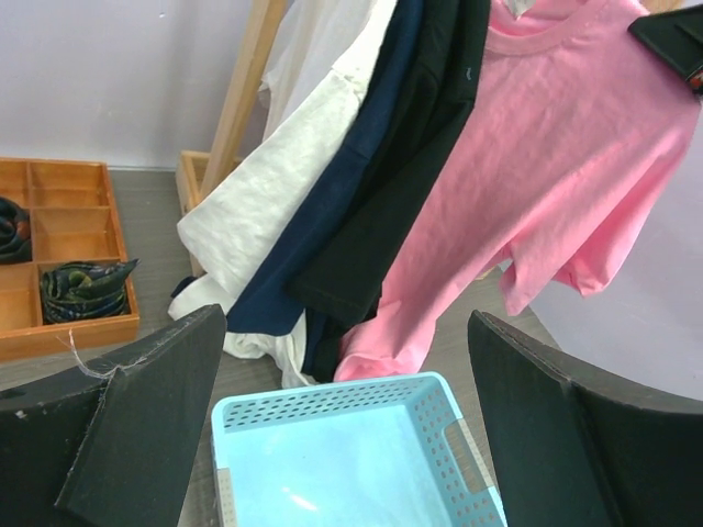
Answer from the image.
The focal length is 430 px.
If the camera pans left, will the pink t-shirt at pixel 575,139 drift toward the middle of the frame?
Answer:
no
To grab the pink t-shirt at pixel 575,139, should the gripper move toward the left or right side of the image?
Answer:
right
